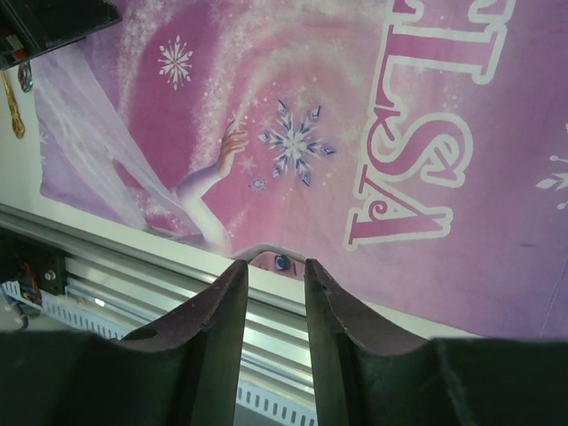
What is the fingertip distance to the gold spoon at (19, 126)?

roughly 17.1 inches

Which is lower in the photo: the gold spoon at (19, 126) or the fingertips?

the fingertips

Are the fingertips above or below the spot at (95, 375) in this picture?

above

